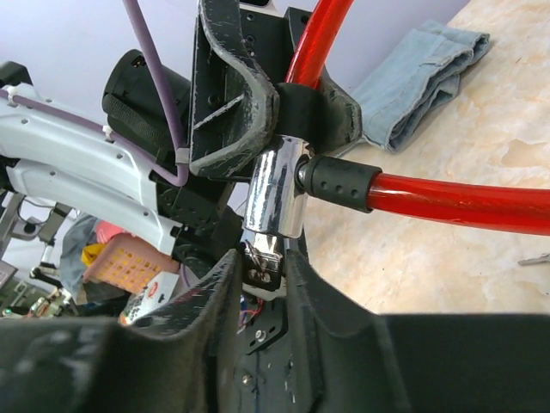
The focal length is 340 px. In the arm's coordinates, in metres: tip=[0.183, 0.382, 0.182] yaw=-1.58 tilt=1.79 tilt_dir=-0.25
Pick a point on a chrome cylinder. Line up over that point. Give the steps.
Chrome cylinder: pixel (276, 202)
Where the gripper would land: (463, 400)
Gap right in the image ≈ 0.023 m, ignoring height (the point only appears left of the landing spot because of the viewpoint)
Gap up in the image ≈ -0.003 m
Image right, in the arm's axes = (cos(yaw), sin(yaw)) = (cos(-1.58), sin(-1.58)) = (-0.009, -1.000)
Image up, in the arm's axes = (-sin(yaw), cos(yaw)) = (1.000, -0.009)
Move = gap right × image right + gap up × image up = 0.023 × (-0.009, -1.000) + (-0.003) × (1.000, -0.009) = (-0.003, -0.023) m
Target = tip + move = (0.183, 0.382) + (-0.003, -0.023) = (0.180, 0.359) m
Distance to move = √((-0.003)² + (-0.023)²) = 0.023 m
Already lined up (within 0.02 m)? 0.023 ≥ 0.02, so no
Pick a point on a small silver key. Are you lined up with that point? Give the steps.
Small silver key: pixel (545, 258)
Where the gripper would land: (463, 400)
Gap right in the image ≈ 0.093 m
Gap up in the image ≈ 0.052 m
Image right, in the arm's axes = (cos(yaw), sin(yaw)) = (cos(-1.58), sin(-1.58)) = (-0.009, -1.000)
Image up, in the arm's axes = (-sin(yaw), cos(yaw)) = (1.000, -0.009)
Move = gap right × image right + gap up × image up = 0.093 × (-0.009, -1.000) + 0.052 × (1.000, -0.009) = (0.051, -0.093) m
Target = tip + move = (0.183, 0.382) + (0.051, -0.093) = (0.234, 0.289) m
Distance to move = √(0.051² + (-0.093)²) = 0.106 m
Lined up (within 0.02 m)? 0.106 ≥ 0.02, so no
